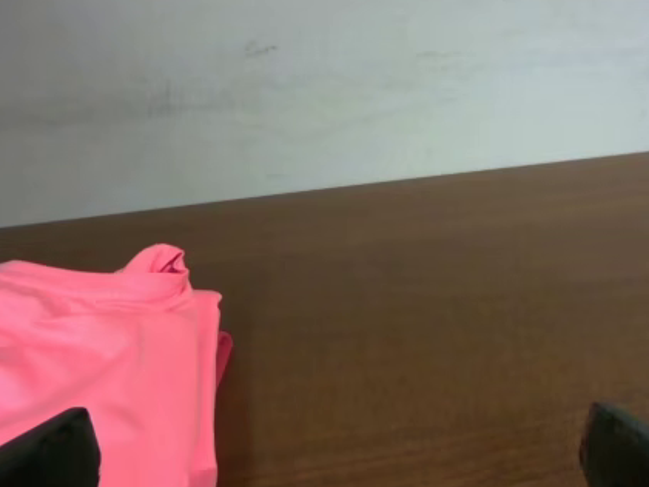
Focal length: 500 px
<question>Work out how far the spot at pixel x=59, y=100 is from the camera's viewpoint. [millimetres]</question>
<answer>566 mm or so.</answer>
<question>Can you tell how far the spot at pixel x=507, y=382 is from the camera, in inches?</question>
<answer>Maybe 12.4 in.</answer>
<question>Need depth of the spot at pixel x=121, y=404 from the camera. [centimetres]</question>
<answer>Approximately 25.4 cm.</answer>
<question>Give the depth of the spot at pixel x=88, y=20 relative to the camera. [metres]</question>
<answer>The depth is 0.530 m.</answer>
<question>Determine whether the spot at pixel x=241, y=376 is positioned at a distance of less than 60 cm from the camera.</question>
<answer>Yes</answer>
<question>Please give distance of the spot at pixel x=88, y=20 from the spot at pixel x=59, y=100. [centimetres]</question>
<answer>Around 9.5 cm.</answer>
